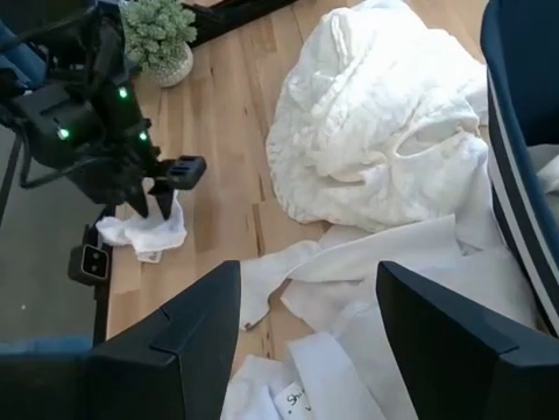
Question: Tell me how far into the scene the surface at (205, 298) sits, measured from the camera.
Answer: approx. 7.9 centimeters

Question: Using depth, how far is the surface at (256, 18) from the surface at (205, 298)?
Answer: approx. 73.3 centimeters

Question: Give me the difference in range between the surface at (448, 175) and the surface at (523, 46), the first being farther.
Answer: approx. 15.5 centimeters

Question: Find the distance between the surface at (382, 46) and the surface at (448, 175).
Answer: approx. 16.2 centimeters

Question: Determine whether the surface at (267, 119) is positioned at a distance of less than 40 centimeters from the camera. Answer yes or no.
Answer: no

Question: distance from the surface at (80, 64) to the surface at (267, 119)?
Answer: approx. 27.0 centimeters

